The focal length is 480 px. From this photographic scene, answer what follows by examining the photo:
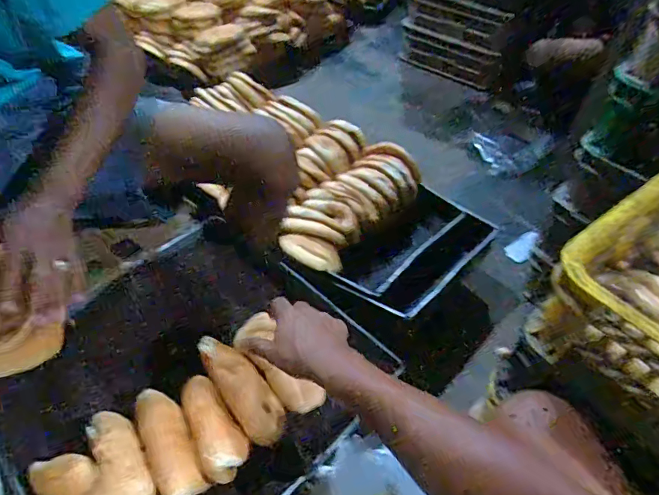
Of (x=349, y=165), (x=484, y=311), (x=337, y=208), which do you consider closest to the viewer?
(x=484, y=311)

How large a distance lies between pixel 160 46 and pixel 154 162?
1117mm

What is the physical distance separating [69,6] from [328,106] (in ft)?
4.996

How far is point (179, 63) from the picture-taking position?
171.4 centimetres

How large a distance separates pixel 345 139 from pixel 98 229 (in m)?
0.681

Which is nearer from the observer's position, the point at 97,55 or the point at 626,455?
the point at 626,455

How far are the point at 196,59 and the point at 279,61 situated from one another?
49.1 centimetres

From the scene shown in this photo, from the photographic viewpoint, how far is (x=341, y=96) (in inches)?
82.82

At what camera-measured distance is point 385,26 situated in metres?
2.140

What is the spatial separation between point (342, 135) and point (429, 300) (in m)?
0.516

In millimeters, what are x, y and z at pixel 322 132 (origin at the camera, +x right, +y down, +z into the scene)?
(-21, -305, 1276)

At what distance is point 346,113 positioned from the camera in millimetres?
2069

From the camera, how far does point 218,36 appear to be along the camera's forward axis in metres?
1.707

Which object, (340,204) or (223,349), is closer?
(223,349)

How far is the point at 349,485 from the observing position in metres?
0.613

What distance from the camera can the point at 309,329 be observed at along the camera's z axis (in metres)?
0.546

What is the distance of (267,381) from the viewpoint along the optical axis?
0.637 meters

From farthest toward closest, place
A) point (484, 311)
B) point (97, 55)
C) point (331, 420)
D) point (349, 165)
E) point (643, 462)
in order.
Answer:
point (349, 165) → point (484, 311) → point (97, 55) → point (331, 420) → point (643, 462)

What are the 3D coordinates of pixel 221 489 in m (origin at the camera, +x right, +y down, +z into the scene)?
(-0.136, 0.302, 0.591)

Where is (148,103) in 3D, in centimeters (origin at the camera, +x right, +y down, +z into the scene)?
(-30.1, -23.8, 78.8)

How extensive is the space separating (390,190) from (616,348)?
0.679 metres

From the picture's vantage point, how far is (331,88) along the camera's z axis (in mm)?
2108

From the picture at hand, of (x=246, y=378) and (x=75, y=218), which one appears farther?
(x=75, y=218)
